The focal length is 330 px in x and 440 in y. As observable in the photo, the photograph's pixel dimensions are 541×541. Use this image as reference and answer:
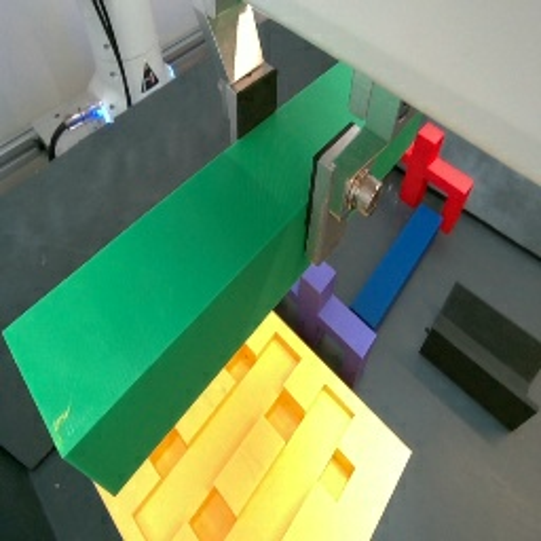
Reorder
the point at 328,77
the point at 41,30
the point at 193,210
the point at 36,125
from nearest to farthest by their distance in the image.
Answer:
the point at 193,210, the point at 328,77, the point at 36,125, the point at 41,30

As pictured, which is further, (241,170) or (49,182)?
(49,182)

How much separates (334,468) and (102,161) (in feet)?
1.270

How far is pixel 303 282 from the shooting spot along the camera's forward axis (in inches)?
14.86

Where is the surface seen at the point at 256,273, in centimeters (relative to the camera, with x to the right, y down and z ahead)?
(-0.3, 0.0, 12.8)

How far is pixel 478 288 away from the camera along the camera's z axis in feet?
1.596

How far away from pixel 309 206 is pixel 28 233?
37.1 centimetres

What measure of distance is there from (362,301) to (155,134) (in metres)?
0.327

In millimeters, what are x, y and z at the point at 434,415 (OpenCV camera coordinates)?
(207, 130, 399)

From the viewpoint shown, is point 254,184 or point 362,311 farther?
point 362,311

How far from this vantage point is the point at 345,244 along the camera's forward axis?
53.1cm

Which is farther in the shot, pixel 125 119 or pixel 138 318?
pixel 125 119

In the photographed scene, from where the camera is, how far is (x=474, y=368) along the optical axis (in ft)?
1.261

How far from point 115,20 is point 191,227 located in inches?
19.63

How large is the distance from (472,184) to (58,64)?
3.007 ft

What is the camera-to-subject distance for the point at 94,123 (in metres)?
0.624

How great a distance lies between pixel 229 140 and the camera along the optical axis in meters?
0.513

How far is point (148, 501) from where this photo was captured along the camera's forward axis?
1.057 ft

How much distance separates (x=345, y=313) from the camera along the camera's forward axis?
0.390 metres

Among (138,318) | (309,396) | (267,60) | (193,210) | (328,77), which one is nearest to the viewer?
(138,318)

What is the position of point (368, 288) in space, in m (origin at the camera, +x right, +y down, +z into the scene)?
(0.141, 0.016, 0.445)

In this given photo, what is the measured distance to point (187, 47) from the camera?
2.980ft
